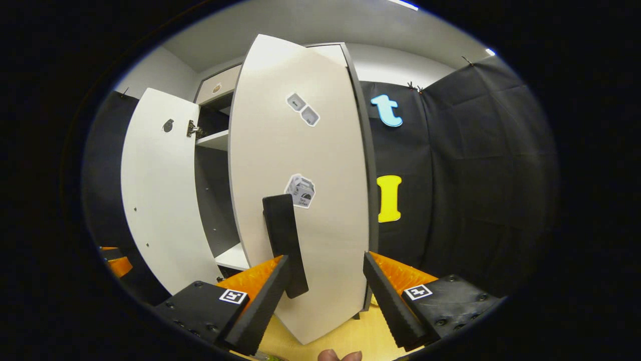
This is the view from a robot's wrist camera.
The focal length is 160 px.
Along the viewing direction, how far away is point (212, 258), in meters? 0.387 m.
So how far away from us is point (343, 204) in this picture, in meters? 0.309 m.
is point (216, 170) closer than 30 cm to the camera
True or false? False.
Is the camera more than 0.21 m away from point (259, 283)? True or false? False.
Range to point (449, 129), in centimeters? 74.2 cm.
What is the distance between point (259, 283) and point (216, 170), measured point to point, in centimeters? 55.9 cm.
